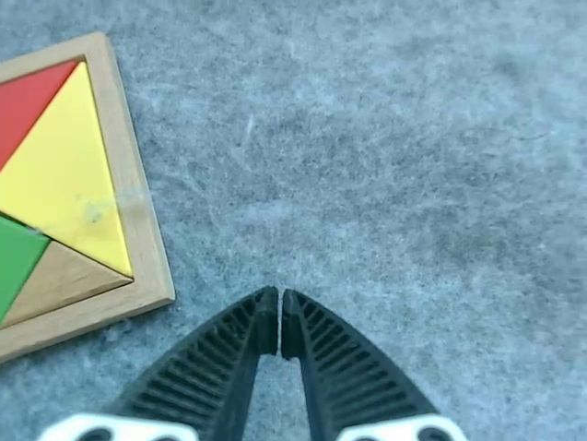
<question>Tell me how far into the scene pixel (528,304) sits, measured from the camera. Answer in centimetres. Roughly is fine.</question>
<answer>14 cm.</answer>
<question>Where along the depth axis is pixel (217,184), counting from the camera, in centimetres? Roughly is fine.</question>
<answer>16 cm.</answer>
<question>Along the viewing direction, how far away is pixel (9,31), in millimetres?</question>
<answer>193 mm.</answer>
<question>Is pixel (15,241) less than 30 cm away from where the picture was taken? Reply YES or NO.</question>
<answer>YES.</answer>
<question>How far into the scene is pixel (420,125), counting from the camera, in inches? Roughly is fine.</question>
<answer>6 in.</answer>
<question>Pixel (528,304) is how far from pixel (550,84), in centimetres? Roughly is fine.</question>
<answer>9 cm.</answer>
